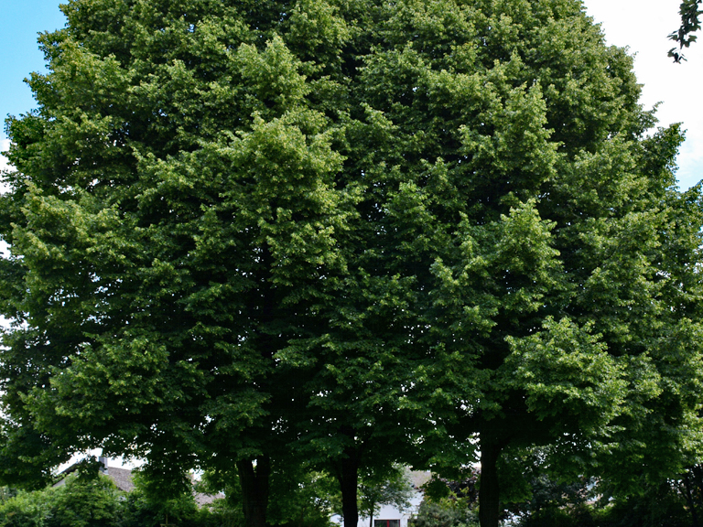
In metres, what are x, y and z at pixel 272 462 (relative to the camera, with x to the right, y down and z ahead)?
(-1.93, 4.87, 19.75)

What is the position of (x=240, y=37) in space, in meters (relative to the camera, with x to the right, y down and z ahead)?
(-2.48, -5.07, 18.32)

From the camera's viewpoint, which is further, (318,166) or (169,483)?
(169,483)

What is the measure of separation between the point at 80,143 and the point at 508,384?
1017cm

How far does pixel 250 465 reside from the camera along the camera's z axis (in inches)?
762

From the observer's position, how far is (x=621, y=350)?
57.8ft

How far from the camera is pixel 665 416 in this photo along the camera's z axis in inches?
733

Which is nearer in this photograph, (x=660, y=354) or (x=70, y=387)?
(x=70, y=387)

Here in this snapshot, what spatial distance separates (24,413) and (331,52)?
35.6 feet

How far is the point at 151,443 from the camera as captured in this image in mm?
17608

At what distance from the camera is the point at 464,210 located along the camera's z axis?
17.9 m

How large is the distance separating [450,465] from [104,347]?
7235 mm

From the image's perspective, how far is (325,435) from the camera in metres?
17.1

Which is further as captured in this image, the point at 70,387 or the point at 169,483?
the point at 169,483

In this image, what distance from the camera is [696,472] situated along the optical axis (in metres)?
38.2

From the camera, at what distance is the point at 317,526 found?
127 ft

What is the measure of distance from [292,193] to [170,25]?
18.2ft

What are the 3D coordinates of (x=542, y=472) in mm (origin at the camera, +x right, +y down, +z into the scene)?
(4644, 5089, 19358)

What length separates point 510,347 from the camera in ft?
53.3

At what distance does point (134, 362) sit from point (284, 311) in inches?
160

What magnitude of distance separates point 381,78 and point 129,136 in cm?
588
